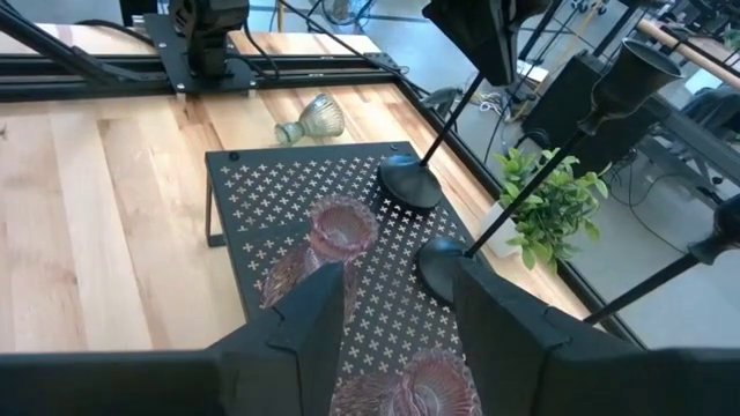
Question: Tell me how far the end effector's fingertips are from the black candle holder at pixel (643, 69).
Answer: 15.8 centimetres

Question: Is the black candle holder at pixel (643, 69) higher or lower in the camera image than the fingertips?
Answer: higher

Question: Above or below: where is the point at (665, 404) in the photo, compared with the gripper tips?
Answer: below

